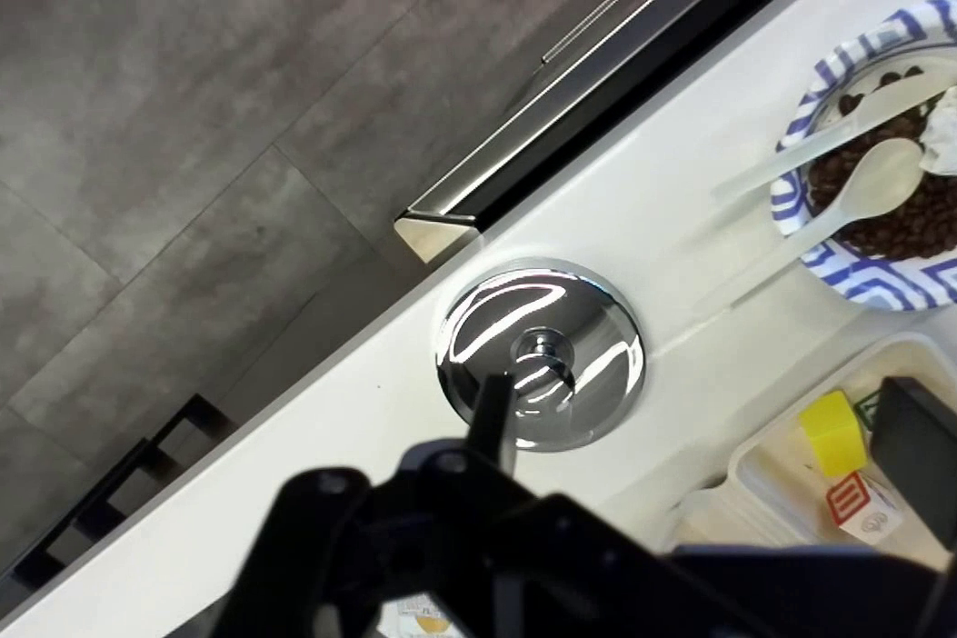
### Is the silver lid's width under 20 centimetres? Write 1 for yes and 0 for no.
1

